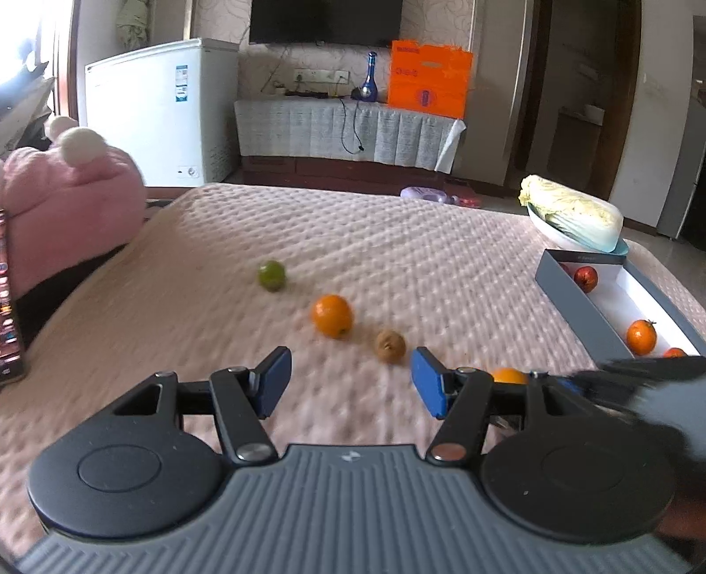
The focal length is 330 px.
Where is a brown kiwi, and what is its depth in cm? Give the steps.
Position in the image: (389, 346)
Edge pixels: (391, 330), (391, 364)
Size in pixels = 364 - 330 = 34 px
Physical size ≈ 2.6 cm
Distance = focal length * physical size / size in pixels = 330 * 2.6 / 34 = 25.2 cm
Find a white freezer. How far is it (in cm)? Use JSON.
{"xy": [150, 111], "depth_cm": 131.4}
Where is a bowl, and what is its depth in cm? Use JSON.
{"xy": [554, 235], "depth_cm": 41.9}
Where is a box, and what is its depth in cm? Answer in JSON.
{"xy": [573, 305], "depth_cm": 28.1}
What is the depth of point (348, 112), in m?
1.539
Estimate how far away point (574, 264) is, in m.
0.348
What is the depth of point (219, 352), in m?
0.229
